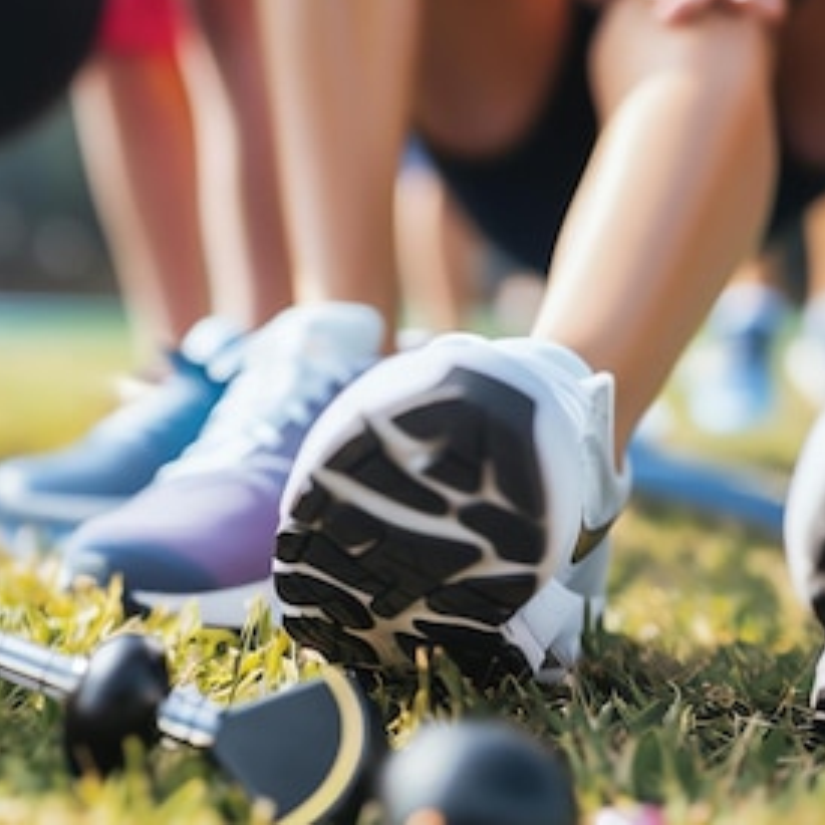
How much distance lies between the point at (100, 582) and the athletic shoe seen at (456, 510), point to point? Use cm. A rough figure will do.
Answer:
Around 22cm, point to point.
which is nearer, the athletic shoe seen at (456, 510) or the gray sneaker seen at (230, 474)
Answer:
That's the athletic shoe.
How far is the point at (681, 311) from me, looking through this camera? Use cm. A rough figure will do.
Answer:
87cm.
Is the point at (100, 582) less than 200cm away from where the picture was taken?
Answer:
Yes
